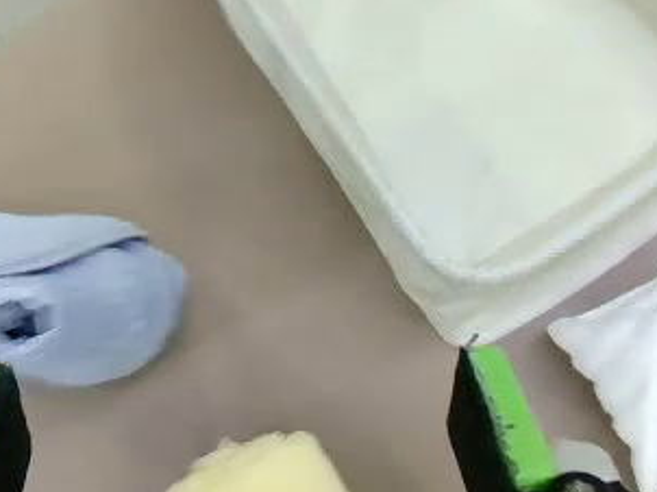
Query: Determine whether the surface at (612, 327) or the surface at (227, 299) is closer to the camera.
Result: the surface at (612, 327)
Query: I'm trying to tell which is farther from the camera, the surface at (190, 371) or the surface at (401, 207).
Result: the surface at (190, 371)
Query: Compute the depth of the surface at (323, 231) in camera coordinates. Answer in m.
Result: approximately 0.436 metres
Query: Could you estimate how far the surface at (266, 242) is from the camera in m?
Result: approximately 0.438 metres
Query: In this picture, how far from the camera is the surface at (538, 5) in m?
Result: approximately 0.435 metres
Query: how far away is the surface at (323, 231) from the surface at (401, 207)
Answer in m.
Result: approximately 0.147 metres
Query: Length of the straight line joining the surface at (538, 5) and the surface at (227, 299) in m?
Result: approximately 0.246 metres
